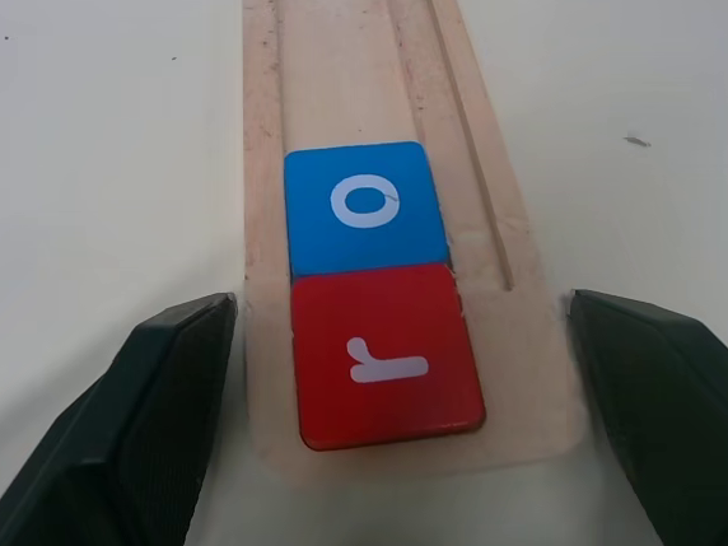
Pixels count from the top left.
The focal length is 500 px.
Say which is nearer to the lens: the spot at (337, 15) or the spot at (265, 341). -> spot at (265, 341)
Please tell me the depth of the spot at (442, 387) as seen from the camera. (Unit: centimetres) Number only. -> 9.1
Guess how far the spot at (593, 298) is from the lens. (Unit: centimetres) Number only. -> 9.1
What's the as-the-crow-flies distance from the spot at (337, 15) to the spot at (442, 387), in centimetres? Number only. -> 11.5
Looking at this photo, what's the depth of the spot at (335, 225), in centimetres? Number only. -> 10.6
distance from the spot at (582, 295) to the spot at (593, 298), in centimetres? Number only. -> 0.5
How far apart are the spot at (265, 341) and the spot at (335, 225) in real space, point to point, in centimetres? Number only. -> 2.8
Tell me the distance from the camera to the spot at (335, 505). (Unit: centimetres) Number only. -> 9.2
